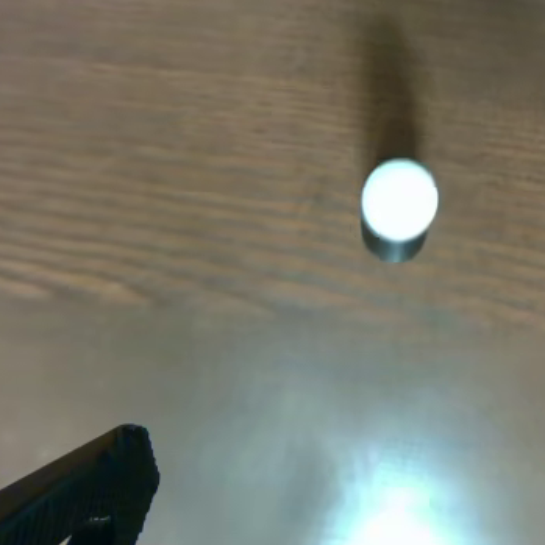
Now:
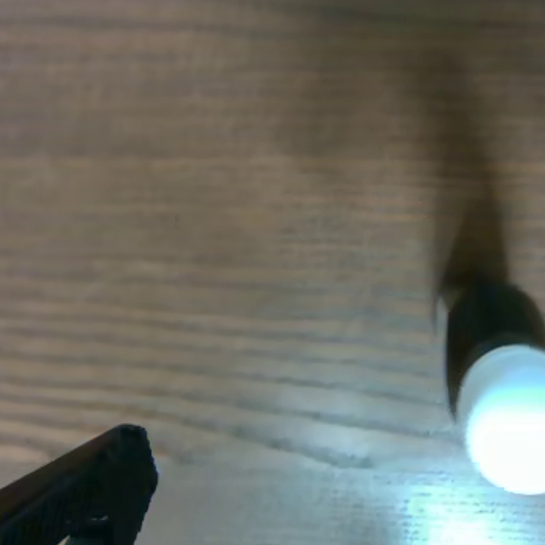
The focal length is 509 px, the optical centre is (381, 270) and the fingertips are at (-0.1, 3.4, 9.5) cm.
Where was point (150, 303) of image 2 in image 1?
[150, 178]
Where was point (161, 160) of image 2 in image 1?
[170, 71]
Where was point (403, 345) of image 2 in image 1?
[339, 224]
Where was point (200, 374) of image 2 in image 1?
[183, 235]
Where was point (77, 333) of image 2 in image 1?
[88, 197]
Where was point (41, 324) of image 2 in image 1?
[60, 188]
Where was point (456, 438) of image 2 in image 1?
[374, 297]
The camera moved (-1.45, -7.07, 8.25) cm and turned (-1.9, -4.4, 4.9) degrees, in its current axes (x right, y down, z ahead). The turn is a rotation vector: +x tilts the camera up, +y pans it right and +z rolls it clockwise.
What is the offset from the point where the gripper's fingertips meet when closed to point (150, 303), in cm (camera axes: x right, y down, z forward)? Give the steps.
In image 1: (150, 178)
Lens distortion: small
Without the rotation = (150, 178) rotated by (1.9, 4.4, -4.9) degrees = (187, 182)
Disparity in y = 182 − 303 = -121 px
Pixels from centre = 182 − 270 = -88 px
Depth = (focal length × move down − pixels from centre × move ahead) / disparity = (509 × (-7.07) − (-88) × 8.25) / (-121) = (-3598.63 − (-726)) / (-121) = -2872.63 / (-121) = 23.7 cm
Right of the camera = (x − centre x) × depth / focal length = (150 − 381) × 23.7 / 509 = -10.8 cm
Down from the camera = (y − centre y) × depth / focal length = (303 − 270) × 23.7 / 509 = 1.5 cm
From the fingertips = (right, down, depth) − fingertips = (-10.8, 1.5, 23.7) − (-0.1, 3.4, 9.5) = (-10.7, -1.9, 14.2) cm
Between the fingers? no
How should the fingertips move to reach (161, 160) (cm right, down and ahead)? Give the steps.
In image 1: (170, 71)
Lens distortion: small
Without the rotation = (170, 71) rotated by (1.9, 4.4, -4.9) degrees = (196, 74)
Disparity in y = 74 − 160 = -86 px
Pixels from centre = 74 − 270 = -196 px
Depth = (focal length × move down − pixels from centre × move ahead) / disparity = (509 × (-7.07) − (-196) × 8.25) / (-86) = (-3598.63 − (-1617)) / (-86) = -1981.63 / (-86) = 23.0 cm
Right of the camera = (x − centre x) × depth / focal length = (161 − 381) × 23.0 / 509 = -9.9 cm
Down from the camera = (y − centre y) × depth / focal length = (160 − 270) × 23.0 / 509 = -5.0 cm
From the fingertips = (right, down, depth) − fingertips = (-9.9, -5.0, 23.0) − (-0.1, 3.4, 9.5) = (-9.8, -8.4, 13.5) cm
Between the fingers? no
